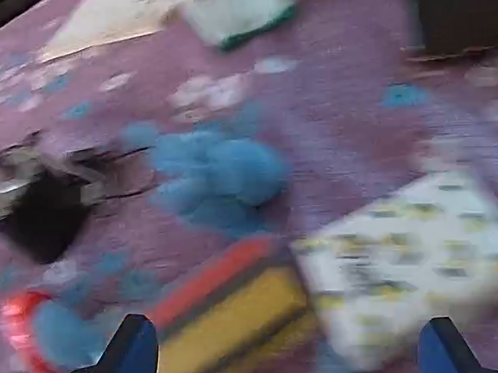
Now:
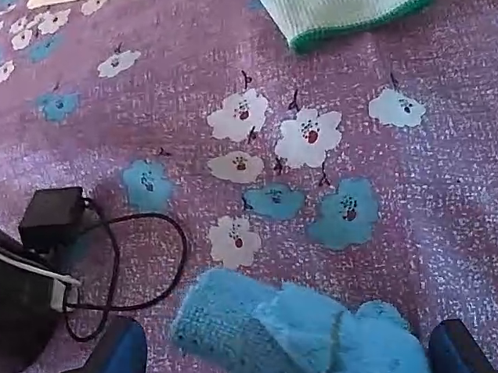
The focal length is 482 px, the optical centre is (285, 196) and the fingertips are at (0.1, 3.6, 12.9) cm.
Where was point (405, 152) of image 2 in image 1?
[275, 84]
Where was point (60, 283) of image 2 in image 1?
[89, 187]
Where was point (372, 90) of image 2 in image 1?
[258, 60]
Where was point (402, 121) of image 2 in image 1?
[274, 70]
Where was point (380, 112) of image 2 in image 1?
[261, 68]
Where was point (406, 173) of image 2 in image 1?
[275, 93]
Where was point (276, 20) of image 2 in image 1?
[208, 38]
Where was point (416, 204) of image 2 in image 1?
[280, 106]
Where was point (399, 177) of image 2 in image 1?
[271, 96]
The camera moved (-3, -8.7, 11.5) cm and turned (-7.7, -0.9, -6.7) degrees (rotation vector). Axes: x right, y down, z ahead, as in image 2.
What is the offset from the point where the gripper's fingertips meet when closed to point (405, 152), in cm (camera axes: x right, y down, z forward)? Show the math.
In image 1: (275, 84)
Lens distortion: small
Without the rotation = (275, 84) rotated by (7.7, 0.9, 6.7) degrees = (300, 13)
Parallax in y = 13 − 152 = -139 px
Pixels from centre = 13 − 196 = -183 px
Depth = (focal length × move down − pixels from centre × move ahead) / parallax = (482 × (-8.7) − (-183) × 11.5) / (-139) = (-4193.4 − (-2104.5)) / (-139) = -2088.9 / (-139) = 15.0 cm
Right of the camera = (x − centre x) × depth / focal length = (405 − 285) × 15.0 / 482 = 3.7 cm
Down from the camera = (y − centre y) × depth / focal length = (152 − 196) × 15.0 / 482 = -1.4 cm
Offset = (right, down, depth) − fingertips = (3.7, -1.4, 15.0) − (0.1, 3.6, 12.9) = (3.6, -5.0, 2.1) cm
Between the fingers? no
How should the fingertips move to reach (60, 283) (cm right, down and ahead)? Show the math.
In image 1: (89, 187)
Lens distortion: large, but it has little effect on this depth
Without the rotation = (89, 187) rotated by (7.7, 0.9, 6.7) degrees = (101, 99)
Parallax in y = 99 − 283 = -184 px
Pixels from centre = 99 − 196 = -97 px
Depth = (focal length × move down − pixels from centre × move ahead) / parallax = (482 × (-8.7) − (-97) × 11.5) / (-184) = (-4193.4 − (-1115.5)) / (-184) = -3077.9 / (-184) = 16.7 cm
Right of the camera ≈ -8.5 cm
Down from the camera ≈ 3.3 cm
Offset = (right, down, depth) − fingertips = (-8.5, 3.3, 16.7) − (0.1, 3.6, 12.9) = (-8.6, -0.3, 3.8) cm
Between the fingers? no
